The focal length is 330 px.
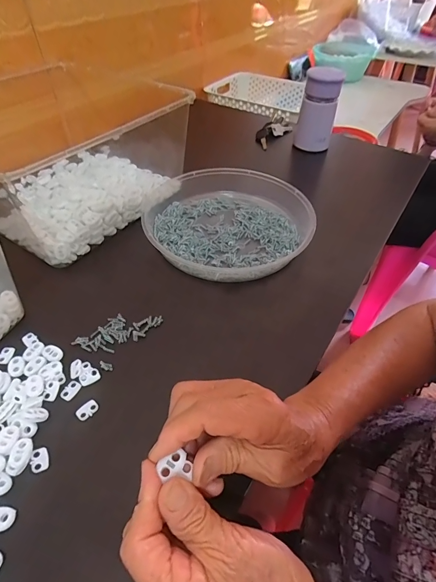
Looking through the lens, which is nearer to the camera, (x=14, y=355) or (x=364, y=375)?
(x=364, y=375)

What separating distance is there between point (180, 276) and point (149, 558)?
29.1 centimetres

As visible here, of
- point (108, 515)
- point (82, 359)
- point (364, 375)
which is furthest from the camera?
point (82, 359)

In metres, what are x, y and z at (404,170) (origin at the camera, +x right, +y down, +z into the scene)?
(0.388, -0.249, 0.683)

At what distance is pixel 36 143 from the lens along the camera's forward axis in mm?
642

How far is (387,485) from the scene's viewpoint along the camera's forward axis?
0.29 metres

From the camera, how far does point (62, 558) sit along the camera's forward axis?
0.23 metres

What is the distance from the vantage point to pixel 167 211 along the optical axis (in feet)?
1.65

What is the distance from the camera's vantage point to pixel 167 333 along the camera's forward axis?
364mm

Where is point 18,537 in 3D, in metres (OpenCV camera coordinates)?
(-0.145, 0.178, 0.238)

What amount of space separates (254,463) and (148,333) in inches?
7.57

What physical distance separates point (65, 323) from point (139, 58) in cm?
66.8

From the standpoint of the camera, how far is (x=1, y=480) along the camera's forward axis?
0.26 metres

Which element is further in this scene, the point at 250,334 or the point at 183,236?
the point at 183,236

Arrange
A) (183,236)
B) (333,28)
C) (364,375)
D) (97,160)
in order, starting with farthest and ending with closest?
(333,28) > (97,160) > (183,236) > (364,375)

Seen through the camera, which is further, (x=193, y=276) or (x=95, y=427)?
(x=193, y=276)

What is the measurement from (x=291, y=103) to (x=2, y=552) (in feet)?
3.77

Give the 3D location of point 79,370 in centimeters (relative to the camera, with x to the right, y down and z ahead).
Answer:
(-13.7, 7.9, 32.7)

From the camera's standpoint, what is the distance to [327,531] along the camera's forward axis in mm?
323

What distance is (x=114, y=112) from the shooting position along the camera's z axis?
2.308ft

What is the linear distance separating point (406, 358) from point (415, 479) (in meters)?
0.10

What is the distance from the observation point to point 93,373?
12.77 inches

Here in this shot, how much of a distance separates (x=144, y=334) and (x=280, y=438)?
19.9cm
